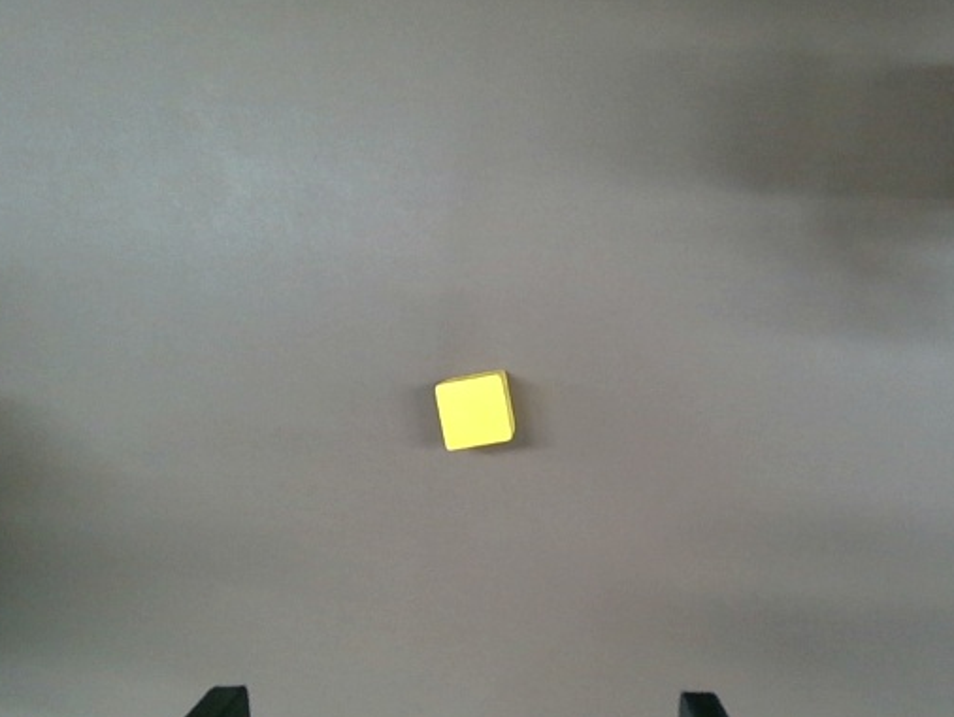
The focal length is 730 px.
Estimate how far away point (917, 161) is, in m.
0.53
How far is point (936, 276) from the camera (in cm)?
54.4
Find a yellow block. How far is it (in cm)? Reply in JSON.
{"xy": [474, 402], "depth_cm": 53.0}
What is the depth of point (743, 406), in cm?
56.8
